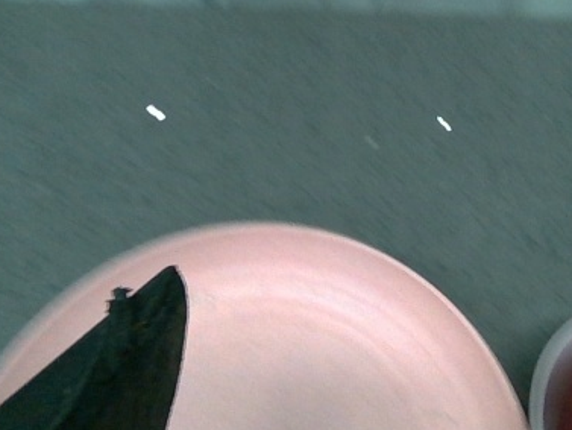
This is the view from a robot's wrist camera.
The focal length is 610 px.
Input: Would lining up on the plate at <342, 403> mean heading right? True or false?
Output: False.
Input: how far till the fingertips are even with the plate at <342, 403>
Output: 10.6cm from the fingertips.
